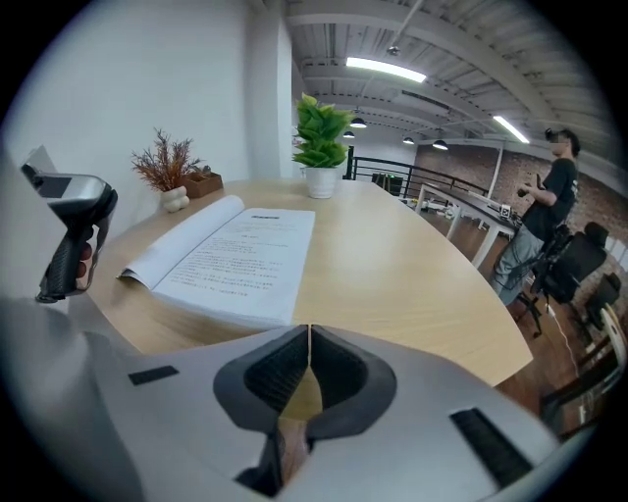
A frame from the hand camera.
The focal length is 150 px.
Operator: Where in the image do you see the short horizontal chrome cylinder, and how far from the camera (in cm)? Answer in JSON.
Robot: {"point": null, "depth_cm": null}
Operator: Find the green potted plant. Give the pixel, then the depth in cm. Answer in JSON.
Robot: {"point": [323, 148], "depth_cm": 36}
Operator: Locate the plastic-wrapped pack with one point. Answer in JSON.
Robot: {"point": null}
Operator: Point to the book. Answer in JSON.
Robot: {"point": [236, 250]}
